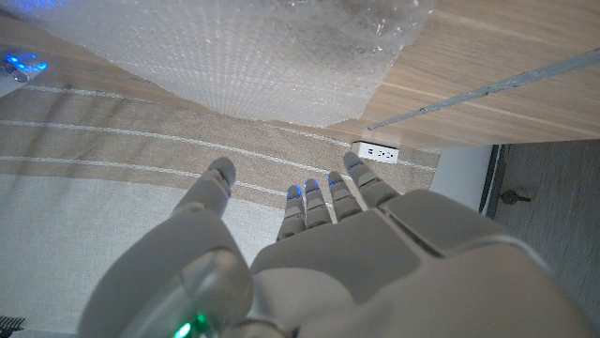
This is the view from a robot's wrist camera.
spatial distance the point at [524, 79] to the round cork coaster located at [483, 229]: No round cork coaster visible.
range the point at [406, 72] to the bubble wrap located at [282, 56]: 12.2 centimeters.
